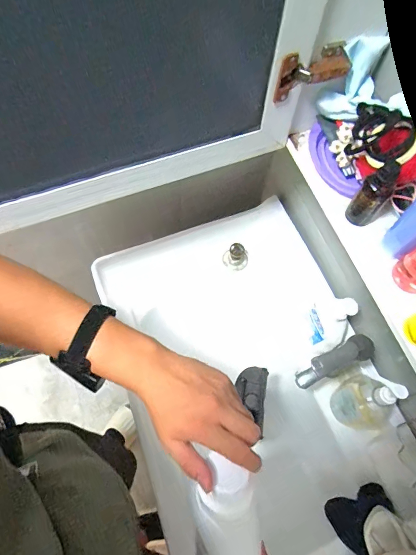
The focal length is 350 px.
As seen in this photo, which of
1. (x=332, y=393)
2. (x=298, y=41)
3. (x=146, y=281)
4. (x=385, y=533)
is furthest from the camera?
(x=146, y=281)

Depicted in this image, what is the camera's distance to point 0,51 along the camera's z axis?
0.942 ft

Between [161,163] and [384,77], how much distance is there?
319mm

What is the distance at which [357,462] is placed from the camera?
0.681 meters

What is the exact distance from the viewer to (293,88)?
447 millimetres

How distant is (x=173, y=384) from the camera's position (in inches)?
15.01

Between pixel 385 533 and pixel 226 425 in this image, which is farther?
pixel 385 533

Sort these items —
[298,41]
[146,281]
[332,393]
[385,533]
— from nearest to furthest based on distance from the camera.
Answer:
[298,41] < [385,533] < [332,393] < [146,281]

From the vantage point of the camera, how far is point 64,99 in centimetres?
37.1

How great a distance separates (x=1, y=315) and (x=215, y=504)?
28.9cm

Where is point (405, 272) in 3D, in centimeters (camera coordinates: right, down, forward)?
(23.7, -0.6, 42.4)

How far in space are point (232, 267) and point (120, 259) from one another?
0.264 m

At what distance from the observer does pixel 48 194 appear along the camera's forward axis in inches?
17.49

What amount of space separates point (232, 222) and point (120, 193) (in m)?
0.405

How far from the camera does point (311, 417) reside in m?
0.765

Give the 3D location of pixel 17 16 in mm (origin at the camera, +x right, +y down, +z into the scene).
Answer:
(-133, -183, 247)

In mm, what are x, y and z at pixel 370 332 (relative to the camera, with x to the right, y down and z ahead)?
(312, 105, 678)

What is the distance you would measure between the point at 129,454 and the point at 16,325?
2.306ft

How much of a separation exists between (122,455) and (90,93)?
85.0 centimetres

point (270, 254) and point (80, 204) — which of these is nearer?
point (80, 204)

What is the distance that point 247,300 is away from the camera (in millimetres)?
857

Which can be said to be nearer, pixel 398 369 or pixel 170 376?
pixel 170 376

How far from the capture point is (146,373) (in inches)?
15.33
